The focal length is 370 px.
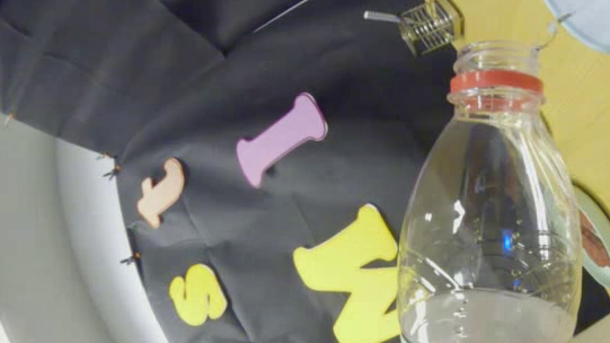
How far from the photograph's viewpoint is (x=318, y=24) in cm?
99.9

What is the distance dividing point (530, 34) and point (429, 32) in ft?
0.93

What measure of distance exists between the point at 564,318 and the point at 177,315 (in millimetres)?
1309

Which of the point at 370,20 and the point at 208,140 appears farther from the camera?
the point at 208,140

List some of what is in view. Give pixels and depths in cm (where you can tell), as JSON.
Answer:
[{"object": "clear plastic bottle", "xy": [487, 271]}, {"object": "small clear clip", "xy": [431, 24]}, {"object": "black booth wall", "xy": [254, 23], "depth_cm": 105.5}]

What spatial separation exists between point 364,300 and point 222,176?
1.871ft

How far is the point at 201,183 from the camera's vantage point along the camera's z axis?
1131 mm

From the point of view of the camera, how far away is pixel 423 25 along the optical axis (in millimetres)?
706

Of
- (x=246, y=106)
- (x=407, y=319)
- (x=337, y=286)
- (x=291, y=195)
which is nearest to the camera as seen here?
(x=407, y=319)

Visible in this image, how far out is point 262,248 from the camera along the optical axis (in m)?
0.97

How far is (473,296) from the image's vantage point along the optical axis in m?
0.09

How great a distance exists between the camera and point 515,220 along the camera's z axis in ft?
0.27

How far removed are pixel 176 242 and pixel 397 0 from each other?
104.5 centimetres

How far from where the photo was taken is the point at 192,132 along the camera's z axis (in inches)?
46.25

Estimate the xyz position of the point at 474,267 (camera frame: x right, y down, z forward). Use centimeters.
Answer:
(4.3, 2.9, 8.6)

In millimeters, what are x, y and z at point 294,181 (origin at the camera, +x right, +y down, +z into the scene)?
(-26, 26, 940)

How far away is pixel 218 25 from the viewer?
1037mm

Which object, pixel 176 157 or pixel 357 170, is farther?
pixel 176 157
